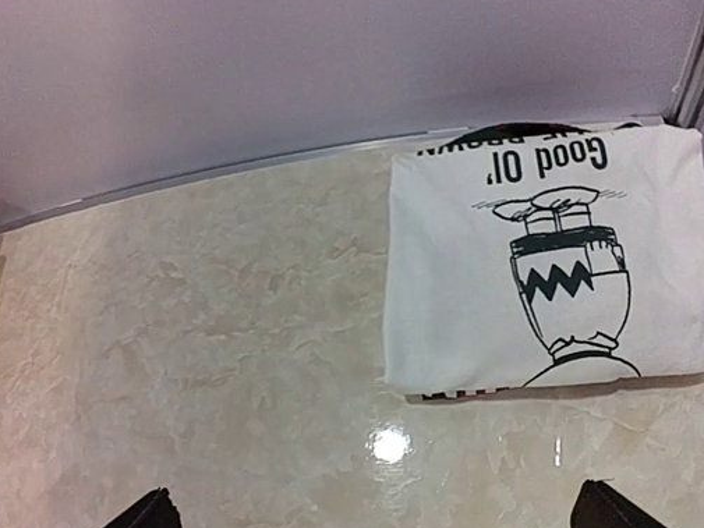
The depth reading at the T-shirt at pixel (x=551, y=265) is 307 millimetres.
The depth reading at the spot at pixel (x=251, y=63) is 410 millimetres.
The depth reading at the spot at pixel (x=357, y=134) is 496 millimetres.
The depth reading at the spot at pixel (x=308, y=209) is 470 millimetres.
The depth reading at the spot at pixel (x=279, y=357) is 405 millimetres.
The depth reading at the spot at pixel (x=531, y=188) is 338 millimetres.
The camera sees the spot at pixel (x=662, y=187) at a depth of 306 millimetres.
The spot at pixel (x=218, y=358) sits 419 millimetres from the camera.
